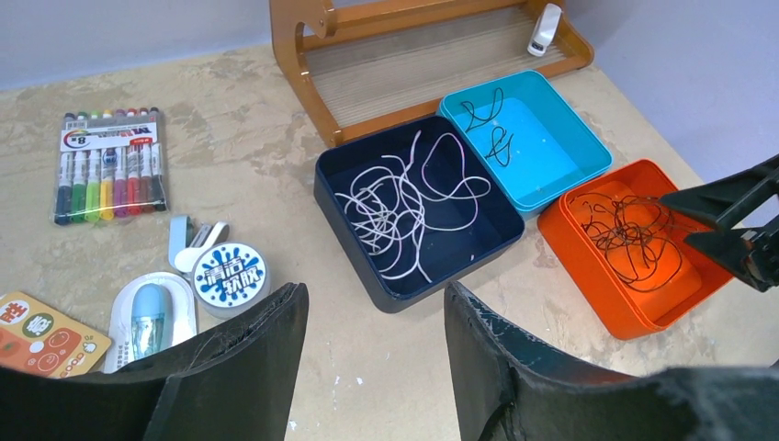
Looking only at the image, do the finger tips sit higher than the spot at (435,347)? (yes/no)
Yes.

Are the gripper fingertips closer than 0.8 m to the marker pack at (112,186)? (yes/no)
Yes.

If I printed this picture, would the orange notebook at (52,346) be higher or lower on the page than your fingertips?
The orange notebook at (52,346) is lower in the picture.

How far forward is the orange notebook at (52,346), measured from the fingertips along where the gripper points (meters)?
The orange notebook at (52,346) is 0.069 m ahead.

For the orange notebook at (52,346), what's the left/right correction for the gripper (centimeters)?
My estimate is 28.9 cm to the left.

